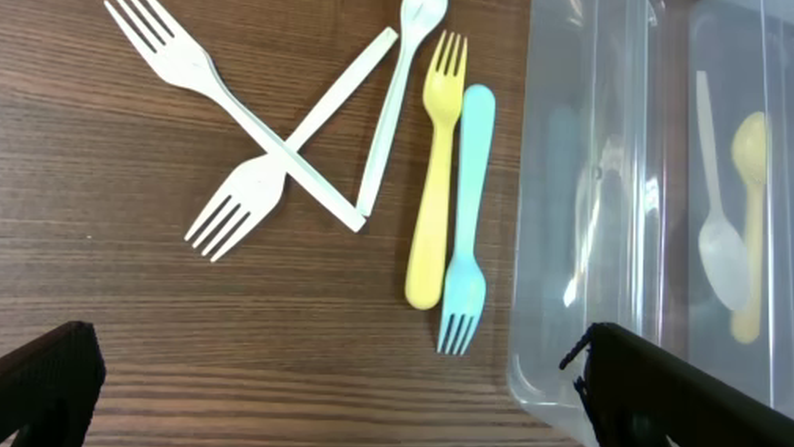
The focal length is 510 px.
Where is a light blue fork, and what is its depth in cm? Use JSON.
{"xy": [464, 293], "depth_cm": 28.3}
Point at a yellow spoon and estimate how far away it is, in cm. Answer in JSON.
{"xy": [750, 134], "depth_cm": 34.5}
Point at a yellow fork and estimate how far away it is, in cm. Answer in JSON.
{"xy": [444, 84], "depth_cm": 30.3}
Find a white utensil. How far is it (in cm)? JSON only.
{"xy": [175, 55], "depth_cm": 26.4}
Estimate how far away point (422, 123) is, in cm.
30.2
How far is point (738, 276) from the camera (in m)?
0.341
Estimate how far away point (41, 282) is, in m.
0.234
